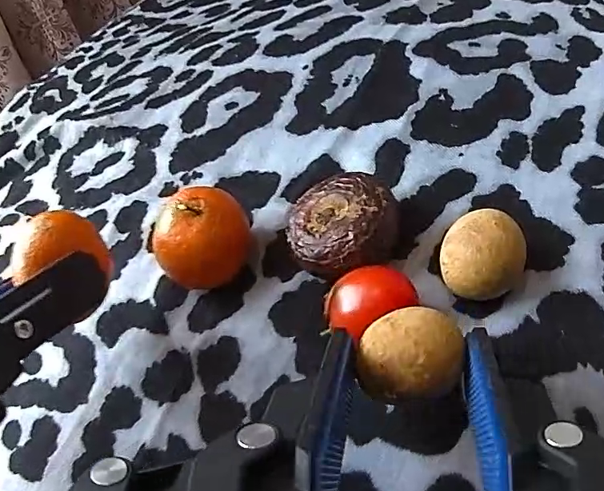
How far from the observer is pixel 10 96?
23.24 inches

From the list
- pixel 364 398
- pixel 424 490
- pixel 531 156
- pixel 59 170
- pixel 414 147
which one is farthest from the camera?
pixel 59 170

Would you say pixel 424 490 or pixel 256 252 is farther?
pixel 256 252

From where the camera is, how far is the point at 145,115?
0.969ft

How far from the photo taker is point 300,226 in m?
0.173

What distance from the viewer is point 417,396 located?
0.112m

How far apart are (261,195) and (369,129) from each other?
56 millimetres

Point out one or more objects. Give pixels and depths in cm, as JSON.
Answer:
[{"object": "red tomato", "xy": [373, 297], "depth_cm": 13.9}, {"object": "small tan round fruit", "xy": [411, 353], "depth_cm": 11.1}, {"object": "smaller orange", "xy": [201, 237], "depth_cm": 17.6}, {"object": "dark brown fruit", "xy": [343, 224], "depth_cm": 16.1}]

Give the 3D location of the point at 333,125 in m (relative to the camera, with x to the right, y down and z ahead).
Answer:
(0.014, -0.056, 0.226)

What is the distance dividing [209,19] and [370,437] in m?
0.349

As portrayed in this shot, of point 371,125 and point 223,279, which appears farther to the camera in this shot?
point 371,125

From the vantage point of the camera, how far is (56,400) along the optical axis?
7.26 inches

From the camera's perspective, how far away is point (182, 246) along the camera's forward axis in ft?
0.576

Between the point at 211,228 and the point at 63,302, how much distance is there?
0.199 ft

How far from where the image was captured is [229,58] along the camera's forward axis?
30.0 cm

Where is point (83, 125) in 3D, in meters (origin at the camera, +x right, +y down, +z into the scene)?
(-0.149, -0.076, 0.299)

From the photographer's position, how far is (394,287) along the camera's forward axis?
140mm

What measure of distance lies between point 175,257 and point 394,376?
9.7 centimetres
